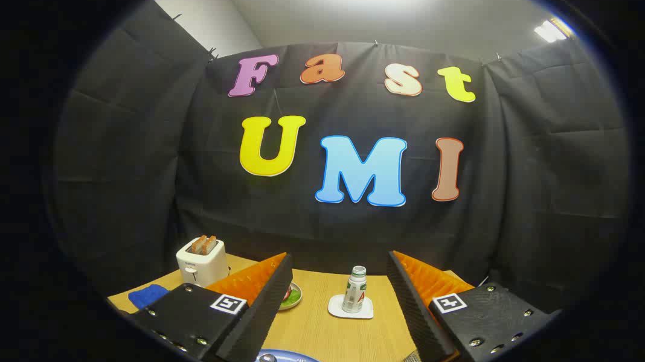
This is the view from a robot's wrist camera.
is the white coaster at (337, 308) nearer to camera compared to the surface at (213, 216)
yes
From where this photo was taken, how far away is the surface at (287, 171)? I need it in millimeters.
The camera is 784 millimeters from the surface at (287, 171).
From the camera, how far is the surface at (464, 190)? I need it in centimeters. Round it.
The surface at (464, 190) sits about 65 centimeters away.
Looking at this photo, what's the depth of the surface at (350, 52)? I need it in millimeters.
I'd estimate 722 millimeters.
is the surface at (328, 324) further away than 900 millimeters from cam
no
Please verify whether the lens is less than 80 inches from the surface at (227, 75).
yes
